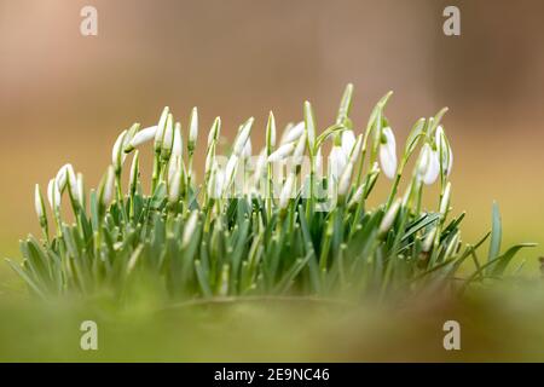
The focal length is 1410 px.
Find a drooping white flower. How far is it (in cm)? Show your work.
Position in the image: (388, 152)
Edges: (387, 127), (389, 178)
Apparent span = √((389 - 387)² + (178 - 127)²) = 51 px
Real span ≈ 2.3 cm
Distance = focal length × real span / apparent span = 1410 × 2.3 / 51 = 63.6 cm
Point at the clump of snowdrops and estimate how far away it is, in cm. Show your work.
Position in the image: (260, 215)
Edges: (21, 244), (496, 212)
Apparent span = √((496 - 21)² + (244 - 212)²) = 476 px
Real span ≈ 21.7 cm
Distance = focal length × real span / apparent span = 1410 × 21.7 / 476 = 64.3 cm
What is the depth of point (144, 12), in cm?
72.9
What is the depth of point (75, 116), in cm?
73.5
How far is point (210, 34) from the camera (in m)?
0.76
